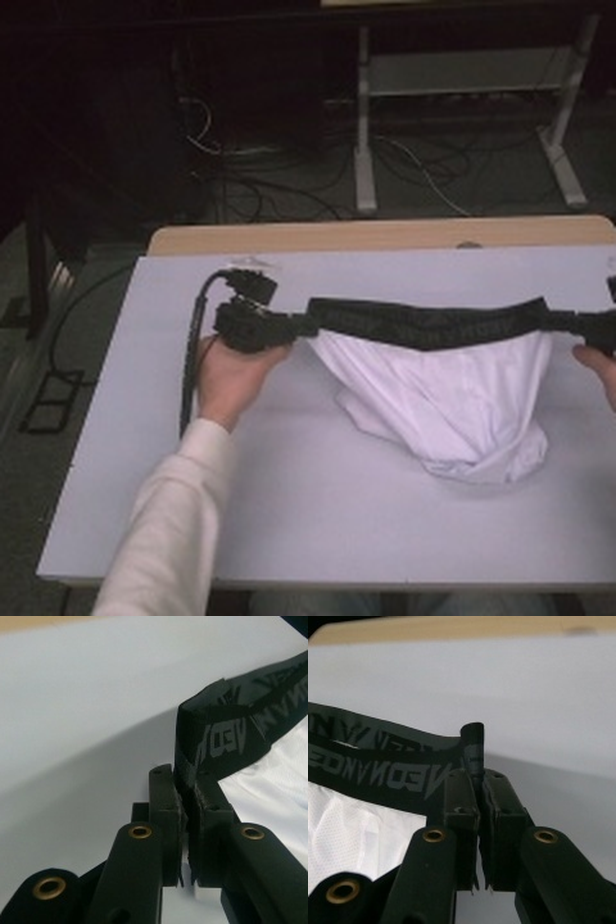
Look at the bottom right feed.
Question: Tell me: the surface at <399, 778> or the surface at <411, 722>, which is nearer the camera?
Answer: surface at <399, 778>

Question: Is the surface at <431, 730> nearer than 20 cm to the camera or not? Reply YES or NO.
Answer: NO.

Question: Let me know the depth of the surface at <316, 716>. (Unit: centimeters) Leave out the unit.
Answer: 21.1

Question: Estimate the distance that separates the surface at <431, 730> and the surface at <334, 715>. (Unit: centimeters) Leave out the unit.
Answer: 9.6

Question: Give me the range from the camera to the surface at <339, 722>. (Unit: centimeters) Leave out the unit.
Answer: 21.4

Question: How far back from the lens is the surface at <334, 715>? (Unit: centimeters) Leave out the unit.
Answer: 21.4

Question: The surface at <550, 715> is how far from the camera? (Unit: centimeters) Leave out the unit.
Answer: 24.1

